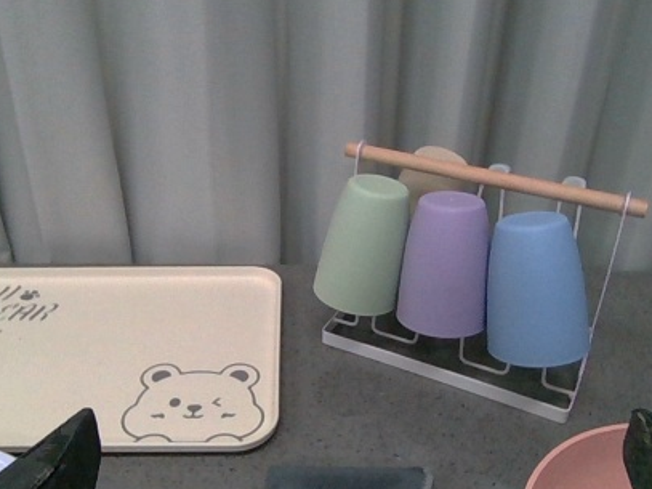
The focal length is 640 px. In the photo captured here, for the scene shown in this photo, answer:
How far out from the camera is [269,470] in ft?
1.487

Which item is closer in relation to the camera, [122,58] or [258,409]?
[258,409]

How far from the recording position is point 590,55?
2.172 ft

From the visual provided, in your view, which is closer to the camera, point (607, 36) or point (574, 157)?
point (607, 36)

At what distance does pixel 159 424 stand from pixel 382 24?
1.425 ft

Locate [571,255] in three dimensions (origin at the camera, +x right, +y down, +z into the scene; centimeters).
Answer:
(18.1, 0.9, 48.1)

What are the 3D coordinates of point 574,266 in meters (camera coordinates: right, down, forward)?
(0.185, 0.017, 0.483)

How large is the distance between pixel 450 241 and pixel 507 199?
69 millimetres

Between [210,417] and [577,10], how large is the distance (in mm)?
517

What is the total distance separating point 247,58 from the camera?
648 millimetres

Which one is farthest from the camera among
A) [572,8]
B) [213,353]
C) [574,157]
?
[574,157]

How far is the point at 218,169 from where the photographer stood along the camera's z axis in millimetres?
687

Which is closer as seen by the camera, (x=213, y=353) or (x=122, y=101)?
(x=213, y=353)

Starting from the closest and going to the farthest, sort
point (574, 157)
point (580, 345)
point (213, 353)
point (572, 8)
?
point (580, 345) < point (213, 353) < point (572, 8) < point (574, 157)

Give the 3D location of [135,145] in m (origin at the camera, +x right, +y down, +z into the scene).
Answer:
(-0.206, -0.107, 0.687)

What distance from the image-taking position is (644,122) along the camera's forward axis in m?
0.713

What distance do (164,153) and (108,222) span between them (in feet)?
0.359

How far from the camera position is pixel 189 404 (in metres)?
0.524

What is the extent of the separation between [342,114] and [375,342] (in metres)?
0.244

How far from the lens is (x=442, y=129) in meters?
0.702

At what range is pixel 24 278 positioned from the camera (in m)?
0.703

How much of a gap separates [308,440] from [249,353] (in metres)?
0.121

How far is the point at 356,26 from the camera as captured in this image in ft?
2.091
